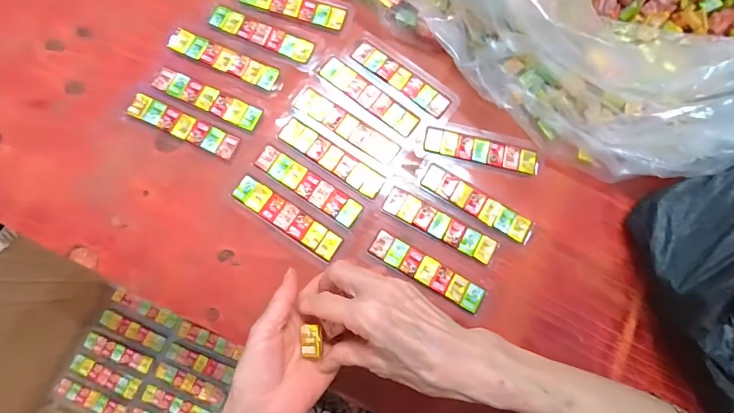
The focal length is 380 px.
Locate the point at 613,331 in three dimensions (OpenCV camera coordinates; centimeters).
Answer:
(24.6, 12.5, 38.4)

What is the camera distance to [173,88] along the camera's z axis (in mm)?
408

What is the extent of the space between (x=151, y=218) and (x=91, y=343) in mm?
437

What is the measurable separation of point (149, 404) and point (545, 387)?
65.6cm

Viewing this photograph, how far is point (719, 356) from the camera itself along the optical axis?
0.325 metres

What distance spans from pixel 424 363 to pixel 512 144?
260mm

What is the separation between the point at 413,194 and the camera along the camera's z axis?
0.396 metres

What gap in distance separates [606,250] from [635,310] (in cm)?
6.4

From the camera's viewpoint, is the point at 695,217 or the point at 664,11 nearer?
the point at 695,217

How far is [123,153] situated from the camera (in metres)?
0.400

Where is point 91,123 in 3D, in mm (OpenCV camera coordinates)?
(-290, -88, 405)

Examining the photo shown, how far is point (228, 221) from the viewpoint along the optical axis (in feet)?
1.261

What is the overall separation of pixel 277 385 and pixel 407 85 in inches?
12.54

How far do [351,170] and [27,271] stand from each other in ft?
1.468

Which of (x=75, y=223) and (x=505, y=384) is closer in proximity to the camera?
(x=505, y=384)

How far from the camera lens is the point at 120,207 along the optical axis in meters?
0.390

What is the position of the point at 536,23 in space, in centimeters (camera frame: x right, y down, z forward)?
(16.0, -17.3, 36.3)

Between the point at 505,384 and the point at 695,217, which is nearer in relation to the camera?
the point at 505,384

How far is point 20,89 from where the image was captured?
0.414 m

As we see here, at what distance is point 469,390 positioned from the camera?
0.828 feet

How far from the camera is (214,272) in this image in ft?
1.247

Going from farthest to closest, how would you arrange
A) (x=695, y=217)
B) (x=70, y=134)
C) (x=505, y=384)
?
(x=70, y=134) > (x=695, y=217) > (x=505, y=384)

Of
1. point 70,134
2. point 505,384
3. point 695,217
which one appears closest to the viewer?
point 505,384
